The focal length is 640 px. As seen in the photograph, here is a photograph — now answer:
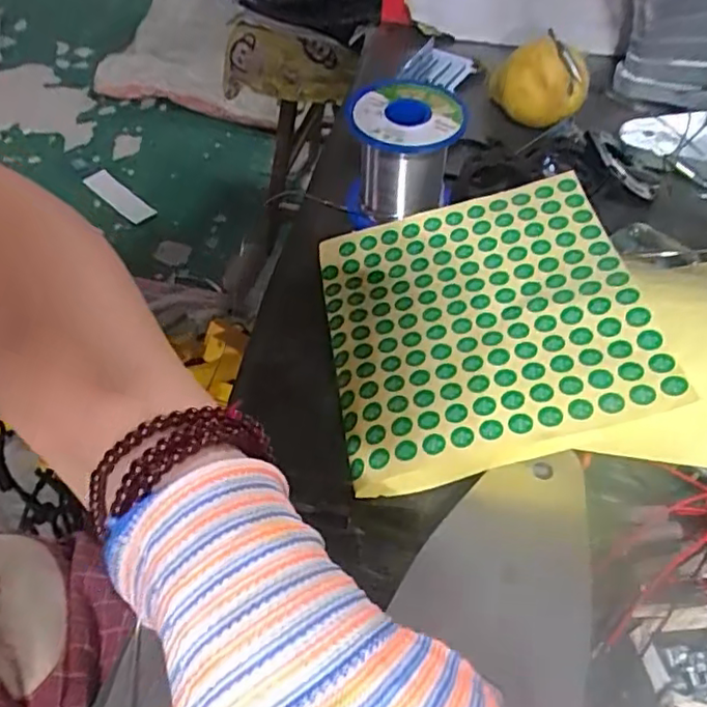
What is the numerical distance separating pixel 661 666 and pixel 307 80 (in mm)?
1087

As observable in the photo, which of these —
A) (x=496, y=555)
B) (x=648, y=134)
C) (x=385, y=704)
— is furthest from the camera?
(x=648, y=134)

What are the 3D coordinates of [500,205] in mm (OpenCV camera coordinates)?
(78, -79, 340)

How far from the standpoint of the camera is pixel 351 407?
29.3cm

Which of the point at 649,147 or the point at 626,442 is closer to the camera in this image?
the point at 626,442

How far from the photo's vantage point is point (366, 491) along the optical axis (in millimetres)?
271

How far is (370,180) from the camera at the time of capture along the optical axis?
367 millimetres

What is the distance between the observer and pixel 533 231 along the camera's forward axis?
1.073 ft

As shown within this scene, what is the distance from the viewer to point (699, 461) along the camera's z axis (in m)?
0.249

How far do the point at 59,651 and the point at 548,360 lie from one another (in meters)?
0.280

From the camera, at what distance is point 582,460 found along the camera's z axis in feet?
0.893

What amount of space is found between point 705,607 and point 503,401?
0.107m

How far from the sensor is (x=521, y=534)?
25.9 cm

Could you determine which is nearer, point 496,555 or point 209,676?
point 209,676

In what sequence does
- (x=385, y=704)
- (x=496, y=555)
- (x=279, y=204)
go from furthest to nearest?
(x=279, y=204) → (x=496, y=555) → (x=385, y=704)

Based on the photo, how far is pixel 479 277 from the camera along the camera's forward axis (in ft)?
1.047

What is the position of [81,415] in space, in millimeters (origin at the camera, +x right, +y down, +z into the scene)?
(-75, 17, 176)

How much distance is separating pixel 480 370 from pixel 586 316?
0.173 feet

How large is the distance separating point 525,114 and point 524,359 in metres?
0.252

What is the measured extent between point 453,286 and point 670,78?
0.293m

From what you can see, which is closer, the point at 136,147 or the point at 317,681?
the point at 317,681

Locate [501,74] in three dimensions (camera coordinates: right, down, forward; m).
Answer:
(0.104, -0.197, 0.450)

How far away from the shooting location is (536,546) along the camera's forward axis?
0.256m
